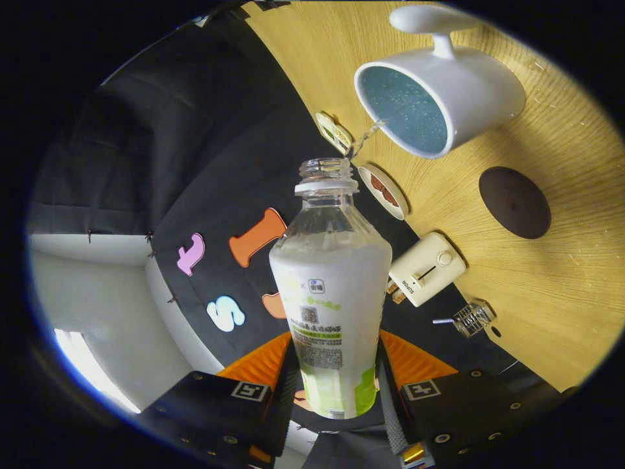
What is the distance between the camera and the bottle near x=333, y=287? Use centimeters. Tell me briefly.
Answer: The depth of the bottle near x=333, y=287 is 8.4 centimeters.
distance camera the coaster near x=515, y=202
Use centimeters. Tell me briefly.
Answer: The distance from the camera to the coaster near x=515, y=202 is 12.7 centimeters.
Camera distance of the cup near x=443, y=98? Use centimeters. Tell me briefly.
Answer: The camera is separated from the cup near x=443, y=98 by 5.2 centimeters.
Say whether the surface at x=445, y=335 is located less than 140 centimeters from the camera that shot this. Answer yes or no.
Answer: Yes
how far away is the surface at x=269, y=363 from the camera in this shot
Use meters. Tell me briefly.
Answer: The distance between the lens and the surface at x=269, y=363 is 0.094 meters.
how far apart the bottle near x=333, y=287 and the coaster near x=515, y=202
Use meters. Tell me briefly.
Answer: The estimated distance from the coaster near x=515, y=202 to the bottle near x=333, y=287 is 0.191 meters.
